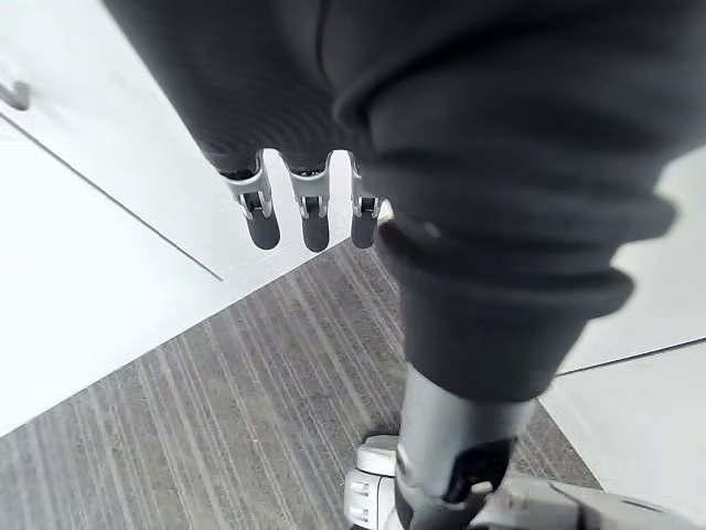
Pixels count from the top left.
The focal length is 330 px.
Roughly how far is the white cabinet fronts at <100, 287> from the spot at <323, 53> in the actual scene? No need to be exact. roughly 0.54 meters
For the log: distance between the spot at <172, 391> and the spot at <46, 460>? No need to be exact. I'd say 0.27 meters.
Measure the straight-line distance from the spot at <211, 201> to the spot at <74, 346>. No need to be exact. They're about 0.37 meters apart.
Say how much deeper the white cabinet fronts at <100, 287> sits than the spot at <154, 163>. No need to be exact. My estimate is 0.12 meters.
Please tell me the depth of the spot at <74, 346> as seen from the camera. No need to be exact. 0.55 meters or so.
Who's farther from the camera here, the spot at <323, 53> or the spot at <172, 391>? I'd go with the spot at <172, 391>.
